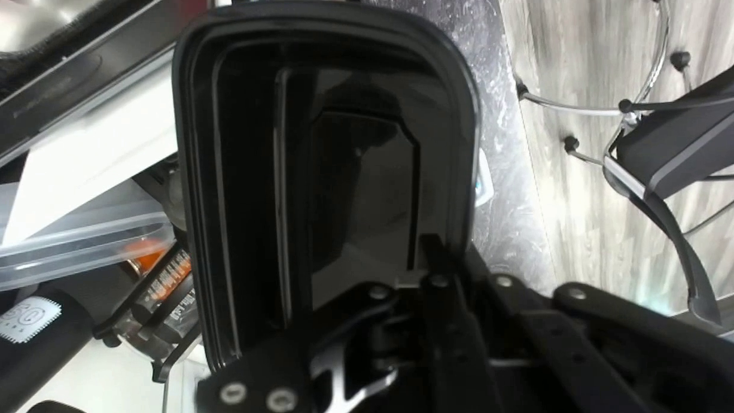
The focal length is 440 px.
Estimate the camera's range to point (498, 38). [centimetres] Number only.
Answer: 53.5
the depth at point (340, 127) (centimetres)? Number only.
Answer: 22.7
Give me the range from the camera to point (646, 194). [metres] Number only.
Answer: 1.484
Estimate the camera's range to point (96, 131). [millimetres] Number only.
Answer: 315
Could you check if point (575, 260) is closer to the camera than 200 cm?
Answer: no
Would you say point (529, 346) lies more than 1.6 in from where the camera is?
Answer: yes
